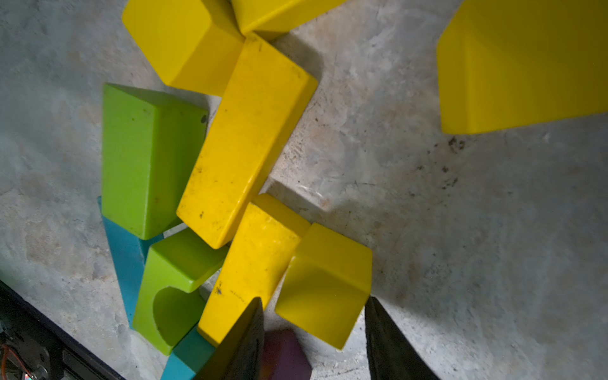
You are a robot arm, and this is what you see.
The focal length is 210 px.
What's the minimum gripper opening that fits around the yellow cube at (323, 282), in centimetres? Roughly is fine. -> The span of the yellow cube at (323, 282) from edge to edge is 3 centimetres.
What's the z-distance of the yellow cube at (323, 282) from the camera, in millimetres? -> Measured from the camera, the yellow cube at (323, 282) is 79 millimetres away.
